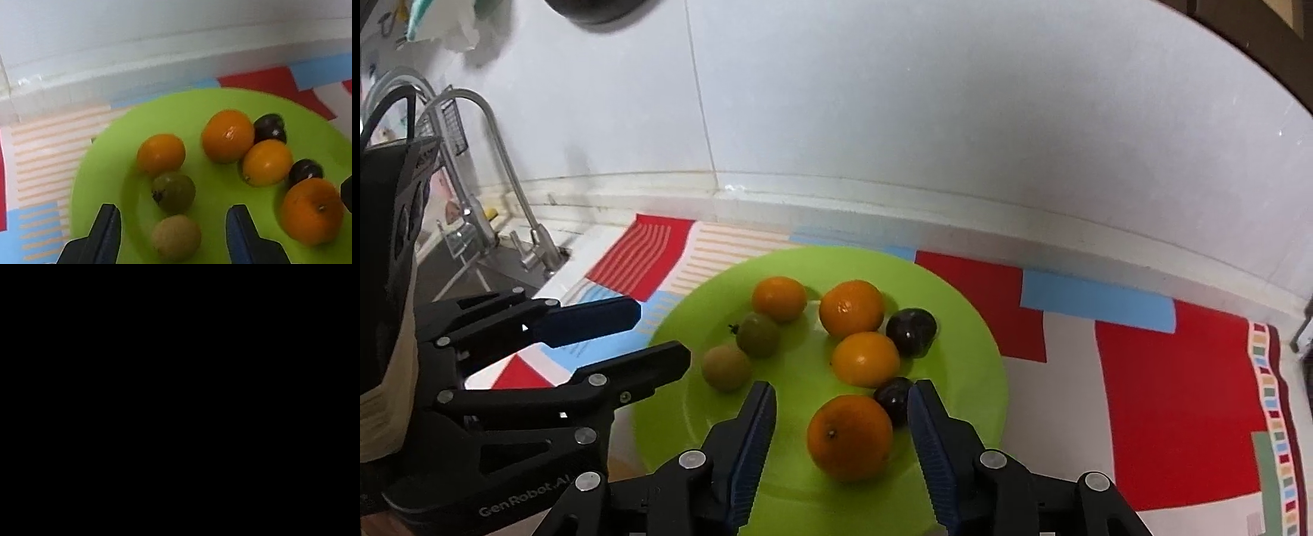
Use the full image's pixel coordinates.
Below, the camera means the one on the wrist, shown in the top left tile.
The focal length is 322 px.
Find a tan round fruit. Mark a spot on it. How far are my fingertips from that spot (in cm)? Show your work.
Where the fingertips would meet: pixel (172, 215), depth ~ 13.1 cm
Tan round fruit: pixel (176, 237), depth ~ 17.4 cm
Forward = object depth - fingertip depth = 17.4 - 13.1 = 4.3 cm
Right of the fingertips ~ 0.2 cm
Down from the fingertips ~ 2.5 cm
Total distance = sqrt(forward**2 + right**2 + down**2) = sqrt(4.3**2 + 0.2**2 + 2.5**2) = 5.0 cm
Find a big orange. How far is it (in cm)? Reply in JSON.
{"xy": [314, 211], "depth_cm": 17.0}
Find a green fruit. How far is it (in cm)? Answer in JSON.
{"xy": [173, 193], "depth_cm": 19.7}
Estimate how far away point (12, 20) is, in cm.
21.9
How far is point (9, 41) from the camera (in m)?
0.229
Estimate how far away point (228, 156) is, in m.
0.225
